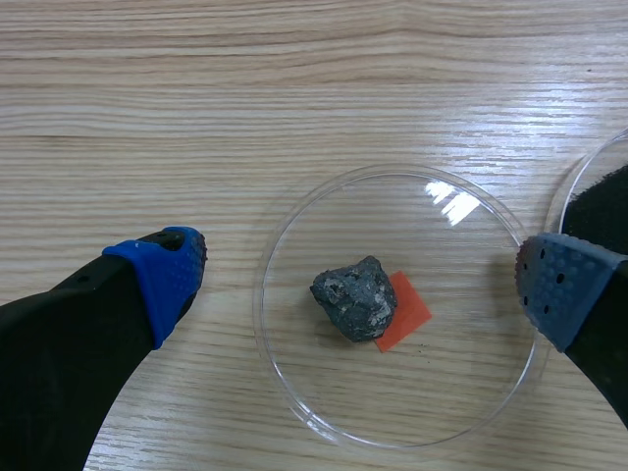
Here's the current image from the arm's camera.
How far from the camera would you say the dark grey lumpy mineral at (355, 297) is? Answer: Approximately 5in
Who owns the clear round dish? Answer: I can't tell from the photo
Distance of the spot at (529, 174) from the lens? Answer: Approximately 5in
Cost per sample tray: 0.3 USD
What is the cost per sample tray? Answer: The cost per sample tray is 0.3 USD.
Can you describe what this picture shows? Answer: A dark grey rock and a small orange-red square sit in a clear round dish on a light wooden surface, with two black gripper fingers with blue tips on either side and part of another dish holding dark material at the right.
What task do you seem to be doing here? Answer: Possibly picking up or placing a rock
